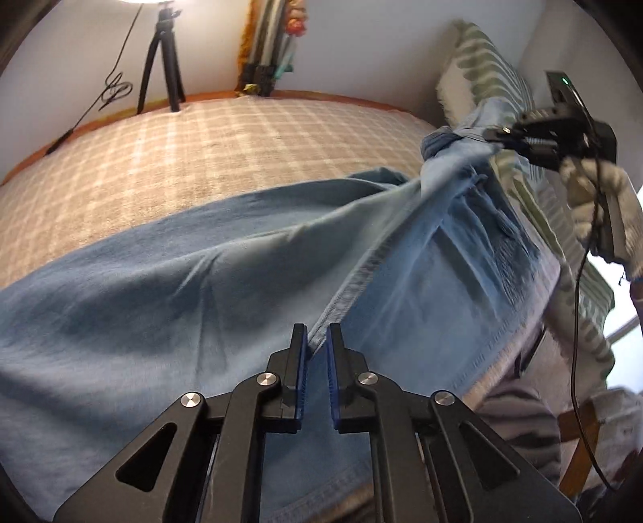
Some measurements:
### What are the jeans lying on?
The jeans are lying on a bed with a checked cover.

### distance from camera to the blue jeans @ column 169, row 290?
The blue jeans @ column 169, row 290 is at a depth of 13.0 centimetres.

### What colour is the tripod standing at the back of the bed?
Black

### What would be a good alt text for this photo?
A robot gripper's view of a garment spread over a bed, with a gloved hand holding another device nearby.

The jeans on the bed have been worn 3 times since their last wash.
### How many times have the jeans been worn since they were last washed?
3 times

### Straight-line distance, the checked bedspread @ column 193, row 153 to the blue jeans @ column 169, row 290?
Taking depth into account, the checked bedspread @ column 193, row 153 and the blue jeans @ column 169, row 290 are 19.1 centimetres apart.

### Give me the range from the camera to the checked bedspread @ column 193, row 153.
The checked bedspread @ column 193, row 153 lies at roughly 24.0 centimetres from the camera.

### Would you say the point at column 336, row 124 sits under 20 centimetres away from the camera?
no

